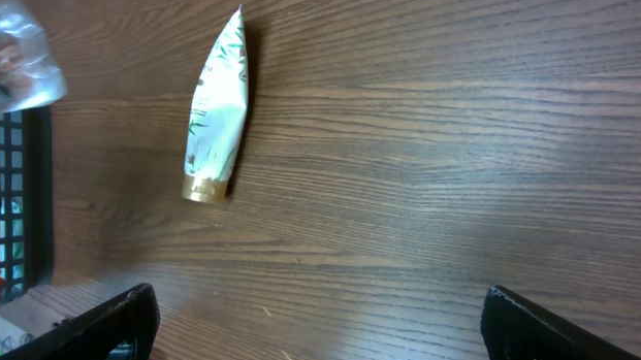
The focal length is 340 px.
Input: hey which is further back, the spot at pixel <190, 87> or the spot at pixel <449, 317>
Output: the spot at pixel <190, 87>
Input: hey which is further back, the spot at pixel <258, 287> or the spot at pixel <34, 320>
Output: the spot at pixel <34, 320>
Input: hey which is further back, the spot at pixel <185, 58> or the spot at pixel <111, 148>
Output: the spot at pixel <111, 148>
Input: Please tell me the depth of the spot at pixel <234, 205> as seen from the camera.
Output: 39.5 centimetres
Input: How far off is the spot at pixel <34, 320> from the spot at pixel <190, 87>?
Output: 54.3 centimetres
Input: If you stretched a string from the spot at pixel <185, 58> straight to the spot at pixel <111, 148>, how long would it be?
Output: 19.1 centimetres
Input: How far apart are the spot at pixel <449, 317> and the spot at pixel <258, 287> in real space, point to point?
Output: 20.3 centimetres
